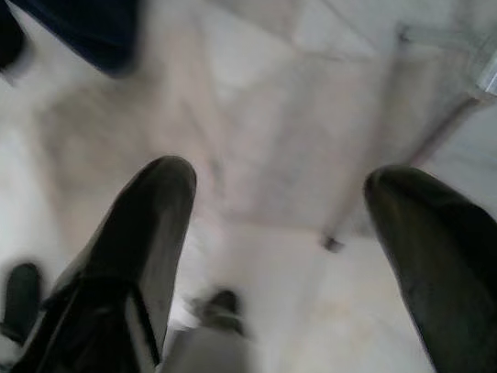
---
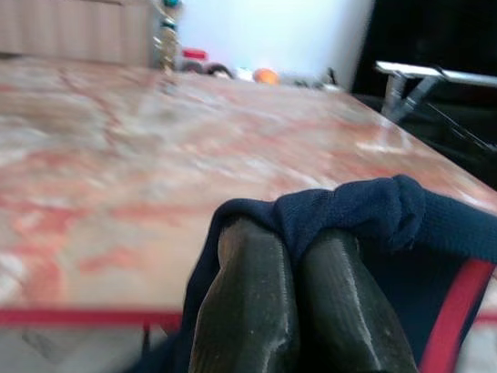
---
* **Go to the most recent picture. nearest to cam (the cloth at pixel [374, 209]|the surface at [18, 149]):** The cloth at pixel [374, 209]
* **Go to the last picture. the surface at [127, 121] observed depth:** 55.3 cm
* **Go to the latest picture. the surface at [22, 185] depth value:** 34.8 cm
